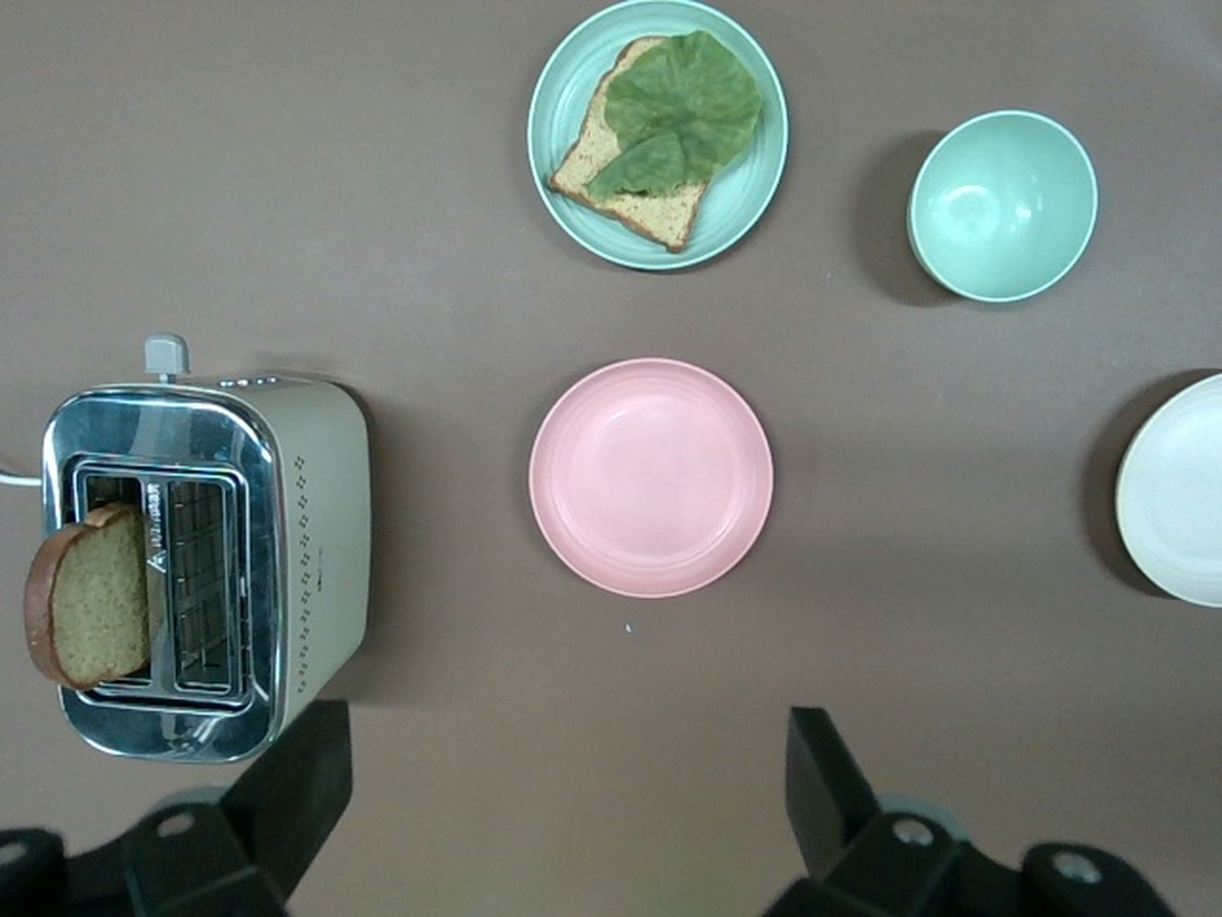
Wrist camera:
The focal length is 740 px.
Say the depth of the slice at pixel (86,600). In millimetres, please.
~442 mm.

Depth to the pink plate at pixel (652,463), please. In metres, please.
~0.626 m.

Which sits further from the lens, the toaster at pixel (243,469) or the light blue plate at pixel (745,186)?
The light blue plate.

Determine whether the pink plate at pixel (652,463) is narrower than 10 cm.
No.

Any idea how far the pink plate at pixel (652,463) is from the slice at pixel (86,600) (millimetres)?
~404 mm.

